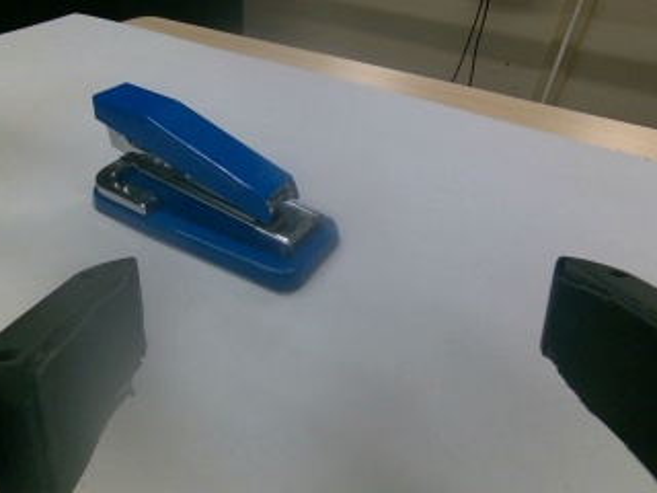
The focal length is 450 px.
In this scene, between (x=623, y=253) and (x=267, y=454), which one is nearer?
(x=267, y=454)

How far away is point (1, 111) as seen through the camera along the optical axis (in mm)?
319

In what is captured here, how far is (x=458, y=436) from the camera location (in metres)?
0.152

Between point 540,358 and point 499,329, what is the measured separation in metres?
0.018

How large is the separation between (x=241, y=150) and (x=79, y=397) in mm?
152

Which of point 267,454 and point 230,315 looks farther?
point 230,315

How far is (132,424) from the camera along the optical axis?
0.488 ft

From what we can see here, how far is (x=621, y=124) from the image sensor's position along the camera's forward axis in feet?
1.247

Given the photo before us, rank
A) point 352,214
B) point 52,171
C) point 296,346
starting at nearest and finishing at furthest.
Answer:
point 296,346 → point 352,214 → point 52,171

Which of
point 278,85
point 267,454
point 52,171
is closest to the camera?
point 267,454

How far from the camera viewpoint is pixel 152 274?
20.1 centimetres

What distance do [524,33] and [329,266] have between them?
1325 millimetres

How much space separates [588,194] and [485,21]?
1.222m

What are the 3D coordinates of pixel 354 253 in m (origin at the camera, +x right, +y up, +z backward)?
(0.012, -0.003, -0.217)

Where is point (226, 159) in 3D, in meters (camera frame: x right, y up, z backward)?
(-0.046, 0.039, -0.197)

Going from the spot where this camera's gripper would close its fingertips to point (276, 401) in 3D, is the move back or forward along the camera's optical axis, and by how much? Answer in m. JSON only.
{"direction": "forward", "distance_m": 0.045}

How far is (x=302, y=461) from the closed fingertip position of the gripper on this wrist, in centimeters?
7.0

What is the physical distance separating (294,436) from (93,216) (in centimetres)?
16.1

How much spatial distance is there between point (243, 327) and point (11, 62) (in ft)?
1.286

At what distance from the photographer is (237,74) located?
14.94 inches

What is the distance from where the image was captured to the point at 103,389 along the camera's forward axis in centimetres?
7.3

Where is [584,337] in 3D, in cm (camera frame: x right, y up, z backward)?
(4.7, -1.7, -8.4)

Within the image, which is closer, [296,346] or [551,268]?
[296,346]

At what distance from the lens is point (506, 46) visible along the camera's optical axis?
129.7cm

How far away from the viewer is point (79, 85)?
358 millimetres

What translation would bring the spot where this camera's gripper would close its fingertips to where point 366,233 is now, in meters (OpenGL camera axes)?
(0.017, 0.013, -0.117)

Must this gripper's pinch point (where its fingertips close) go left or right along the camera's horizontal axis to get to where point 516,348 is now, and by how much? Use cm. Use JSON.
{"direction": "right", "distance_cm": 7.1}
